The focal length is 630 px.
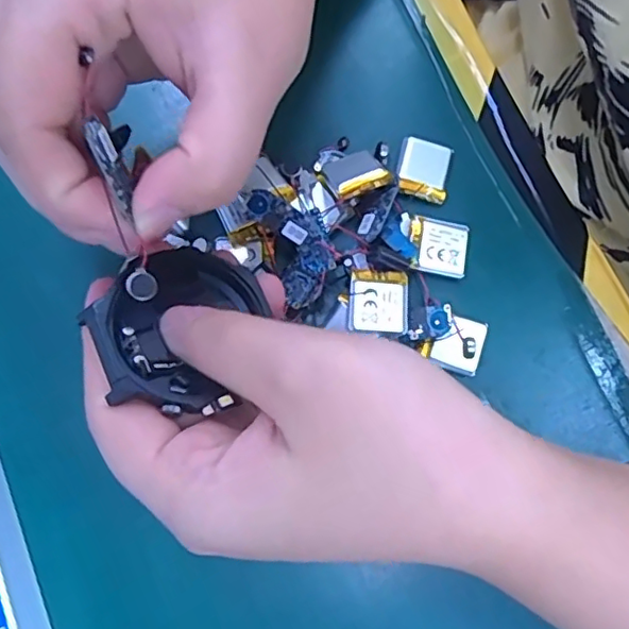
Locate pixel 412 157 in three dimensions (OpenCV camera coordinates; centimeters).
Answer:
(3.9, -6.2, 25.1)

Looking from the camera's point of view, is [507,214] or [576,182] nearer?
[507,214]

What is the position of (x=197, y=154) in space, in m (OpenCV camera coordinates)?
(-0.030, -0.041, 0.162)

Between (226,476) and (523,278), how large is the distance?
0.493ft

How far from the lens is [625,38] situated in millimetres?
226

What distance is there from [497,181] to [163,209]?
14.7 centimetres

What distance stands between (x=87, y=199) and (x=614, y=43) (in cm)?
19.5

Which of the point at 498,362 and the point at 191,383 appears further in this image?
the point at 498,362

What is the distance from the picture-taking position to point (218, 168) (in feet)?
0.54

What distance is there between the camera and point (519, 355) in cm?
24.5

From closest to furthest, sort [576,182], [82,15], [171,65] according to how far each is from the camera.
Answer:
[82,15] < [171,65] < [576,182]

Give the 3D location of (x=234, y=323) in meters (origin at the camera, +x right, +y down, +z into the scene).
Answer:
(-0.021, 0.002, 0.168)

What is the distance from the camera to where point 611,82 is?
239 mm

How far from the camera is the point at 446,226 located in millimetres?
246

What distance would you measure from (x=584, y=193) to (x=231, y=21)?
21.3 cm

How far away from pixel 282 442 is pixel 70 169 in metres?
0.09

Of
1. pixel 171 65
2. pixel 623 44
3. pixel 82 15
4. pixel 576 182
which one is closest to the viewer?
pixel 82 15

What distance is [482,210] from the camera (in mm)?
252

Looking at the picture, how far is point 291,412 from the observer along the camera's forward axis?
0.15m

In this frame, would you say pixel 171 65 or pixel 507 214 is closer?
pixel 171 65

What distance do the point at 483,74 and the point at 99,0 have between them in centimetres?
17.2

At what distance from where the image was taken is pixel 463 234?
246 mm

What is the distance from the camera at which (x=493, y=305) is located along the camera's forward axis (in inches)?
9.64
